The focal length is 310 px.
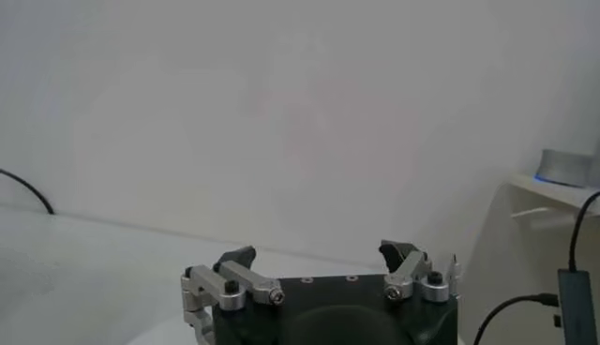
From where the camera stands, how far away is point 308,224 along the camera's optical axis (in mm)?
583

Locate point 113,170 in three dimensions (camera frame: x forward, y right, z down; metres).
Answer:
(0.579, -0.357, -0.016)

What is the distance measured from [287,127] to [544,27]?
1.456 feet

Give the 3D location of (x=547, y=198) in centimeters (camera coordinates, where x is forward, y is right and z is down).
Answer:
(47.9, 38.3, 3.1)

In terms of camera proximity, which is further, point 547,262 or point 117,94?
point 117,94

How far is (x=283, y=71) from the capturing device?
0.53m

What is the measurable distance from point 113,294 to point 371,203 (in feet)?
1.38

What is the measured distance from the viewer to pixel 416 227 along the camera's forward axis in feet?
1.88

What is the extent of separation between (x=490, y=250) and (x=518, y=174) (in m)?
0.15

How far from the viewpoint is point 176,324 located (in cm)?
33.2

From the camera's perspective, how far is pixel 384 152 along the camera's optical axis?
1.791ft

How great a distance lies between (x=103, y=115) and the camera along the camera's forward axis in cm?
55.8

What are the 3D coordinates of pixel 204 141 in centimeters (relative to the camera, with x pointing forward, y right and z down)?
(55.9, -17.8, -6.8)

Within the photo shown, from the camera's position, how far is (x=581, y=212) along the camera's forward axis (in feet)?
1.14

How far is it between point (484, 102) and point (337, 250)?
1.198 ft

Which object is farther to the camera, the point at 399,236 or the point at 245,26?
the point at 399,236

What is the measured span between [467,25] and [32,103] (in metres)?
0.77

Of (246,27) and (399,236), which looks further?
(399,236)

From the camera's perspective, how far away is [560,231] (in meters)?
0.47

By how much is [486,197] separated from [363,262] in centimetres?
25.3

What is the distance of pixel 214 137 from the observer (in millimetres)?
557
